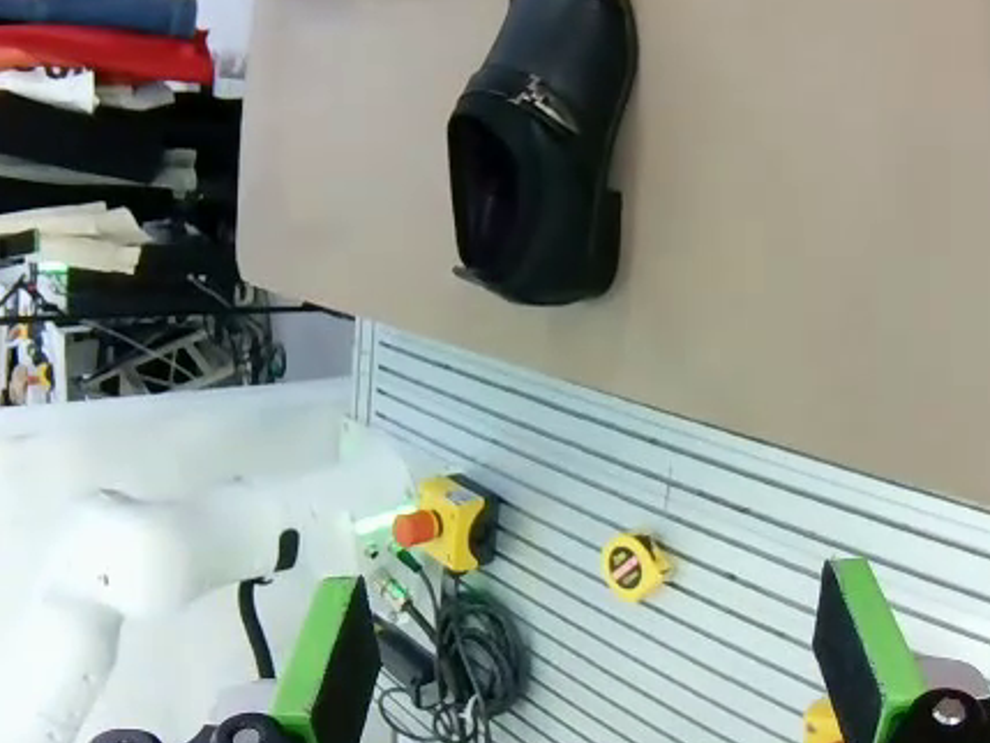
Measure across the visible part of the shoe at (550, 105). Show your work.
Physical span ≈ 10.1 cm
Opposite edges: (462, 98), (621, 112)
Span in pixels = √((621 - 462)² + (112 - 98)²) = 160 px
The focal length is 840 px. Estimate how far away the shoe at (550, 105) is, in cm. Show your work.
Distance = focal length · physical span / span in pixels = 840 · 10.1 / 160 = 53.0 cm
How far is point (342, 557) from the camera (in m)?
0.893
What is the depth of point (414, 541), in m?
0.826
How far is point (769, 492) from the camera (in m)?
0.640
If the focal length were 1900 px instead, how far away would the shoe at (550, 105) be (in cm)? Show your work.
Distance = focal length · physical span / span in pixels = 1900 · 10.1 / 160 = 119.9 cm
